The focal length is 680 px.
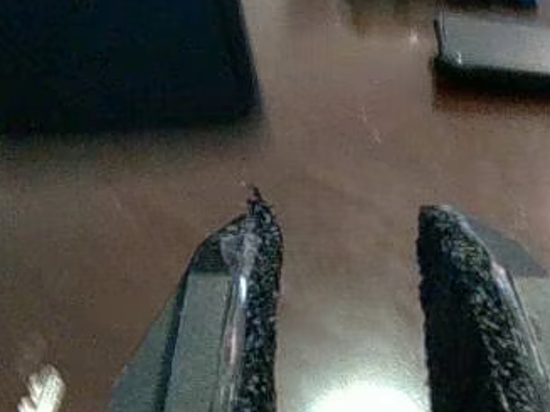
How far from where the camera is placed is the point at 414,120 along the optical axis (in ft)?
1.197

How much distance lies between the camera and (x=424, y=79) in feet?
1.328

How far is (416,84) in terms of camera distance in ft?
1.308

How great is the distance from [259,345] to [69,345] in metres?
0.166

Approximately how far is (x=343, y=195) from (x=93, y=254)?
111mm

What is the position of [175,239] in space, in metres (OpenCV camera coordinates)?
(-0.040, 0.013, 0.279)

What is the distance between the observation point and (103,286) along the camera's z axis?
0.255 meters

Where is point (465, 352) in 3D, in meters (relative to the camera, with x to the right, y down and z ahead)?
(0.023, 0.018, 0.084)

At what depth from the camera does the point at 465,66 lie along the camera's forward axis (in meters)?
0.391

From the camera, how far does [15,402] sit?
0.212m

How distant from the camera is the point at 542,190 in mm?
309

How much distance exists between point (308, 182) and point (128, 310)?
0.108 metres

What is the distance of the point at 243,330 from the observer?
0.082 meters

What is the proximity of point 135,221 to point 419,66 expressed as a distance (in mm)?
220

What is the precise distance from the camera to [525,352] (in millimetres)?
76

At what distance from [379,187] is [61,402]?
0.539 ft

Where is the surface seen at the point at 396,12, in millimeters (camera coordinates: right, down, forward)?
(89, -143, 491)

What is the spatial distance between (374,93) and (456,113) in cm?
5.0

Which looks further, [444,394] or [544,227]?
[544,227]
